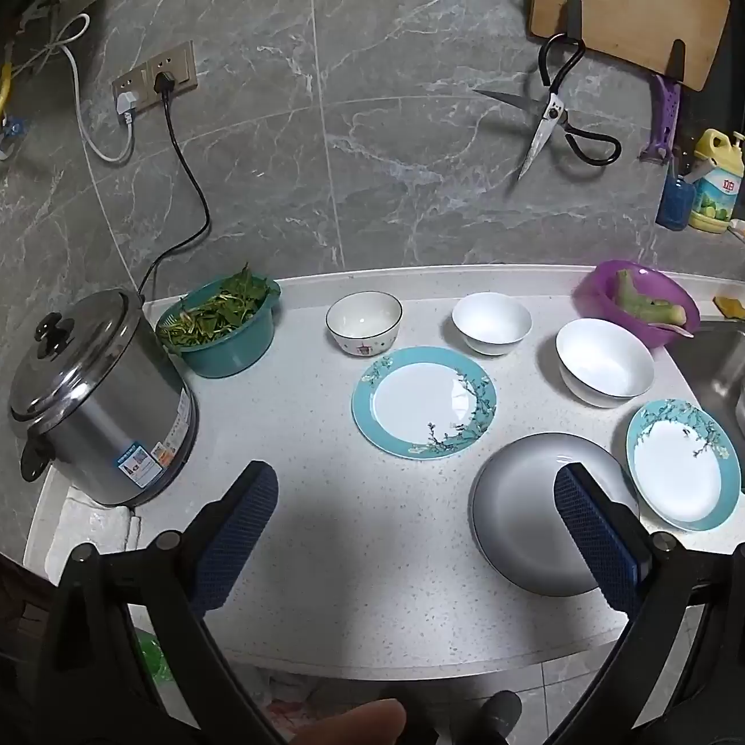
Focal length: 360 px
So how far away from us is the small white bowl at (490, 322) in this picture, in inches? 27.9 inches.
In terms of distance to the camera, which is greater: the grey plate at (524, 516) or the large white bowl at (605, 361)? The large white bowl.
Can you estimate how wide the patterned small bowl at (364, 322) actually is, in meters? 0.147 meters.
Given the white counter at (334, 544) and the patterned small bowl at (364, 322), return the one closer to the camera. The white counter.
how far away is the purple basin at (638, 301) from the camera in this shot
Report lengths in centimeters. 62.3 centimeters.
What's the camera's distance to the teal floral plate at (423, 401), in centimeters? 57.6 centimeters.
